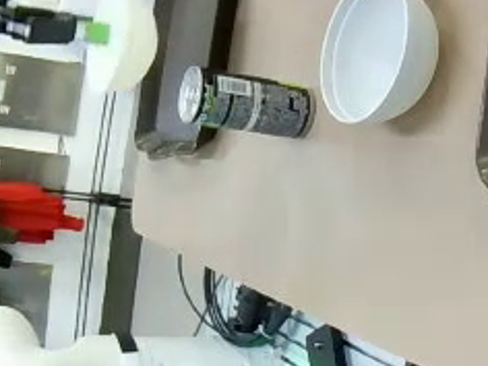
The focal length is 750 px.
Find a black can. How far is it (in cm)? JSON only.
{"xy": [253, 104], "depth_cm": 65.1}
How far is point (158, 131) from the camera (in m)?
1.090
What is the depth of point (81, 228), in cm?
389.3
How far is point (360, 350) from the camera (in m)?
0.842
